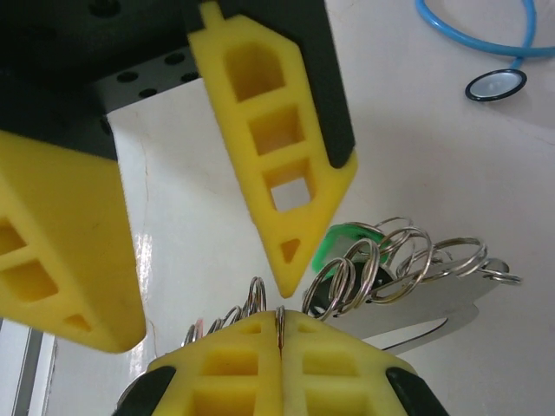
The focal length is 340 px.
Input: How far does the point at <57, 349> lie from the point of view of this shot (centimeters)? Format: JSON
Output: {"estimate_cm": 22.5}
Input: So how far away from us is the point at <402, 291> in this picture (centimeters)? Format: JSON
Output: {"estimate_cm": 15.6}
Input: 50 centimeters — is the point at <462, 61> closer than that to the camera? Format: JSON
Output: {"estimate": true}
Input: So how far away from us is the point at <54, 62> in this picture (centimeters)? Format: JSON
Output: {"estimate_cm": 8.4}
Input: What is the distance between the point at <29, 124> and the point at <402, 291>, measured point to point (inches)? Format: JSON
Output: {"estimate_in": 5.9}
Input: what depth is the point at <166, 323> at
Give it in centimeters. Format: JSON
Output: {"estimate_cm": 23.1}
